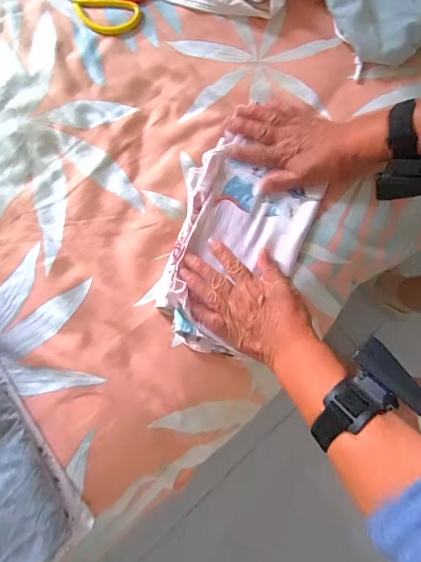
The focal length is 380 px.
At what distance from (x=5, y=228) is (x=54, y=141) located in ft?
0.423

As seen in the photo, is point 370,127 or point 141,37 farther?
point 141,37

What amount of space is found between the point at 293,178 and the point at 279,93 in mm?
128

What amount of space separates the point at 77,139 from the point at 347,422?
0.433 metres

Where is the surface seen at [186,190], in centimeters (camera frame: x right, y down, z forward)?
(-3.1, -11.9, 47.4)

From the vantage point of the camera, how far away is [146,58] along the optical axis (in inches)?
18.67

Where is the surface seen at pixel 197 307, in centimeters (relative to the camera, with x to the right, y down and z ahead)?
(-1.7, 2.5, 45.9)

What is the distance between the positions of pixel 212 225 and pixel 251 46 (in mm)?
264

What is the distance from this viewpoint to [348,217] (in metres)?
0.487

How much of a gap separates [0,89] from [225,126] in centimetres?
30.8

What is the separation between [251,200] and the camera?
481 millimetres

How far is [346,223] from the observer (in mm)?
489

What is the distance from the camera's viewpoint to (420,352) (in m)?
0.790

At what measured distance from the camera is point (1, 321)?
1.492 feet

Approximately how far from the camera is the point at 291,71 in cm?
49.0

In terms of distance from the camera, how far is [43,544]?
1.301 feet

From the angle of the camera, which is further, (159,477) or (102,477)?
(159,477)

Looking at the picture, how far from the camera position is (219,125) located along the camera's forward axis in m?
0.485

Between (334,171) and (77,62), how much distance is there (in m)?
0.373

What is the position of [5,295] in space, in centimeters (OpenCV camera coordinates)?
(-24.7, 1.3, 45.5)
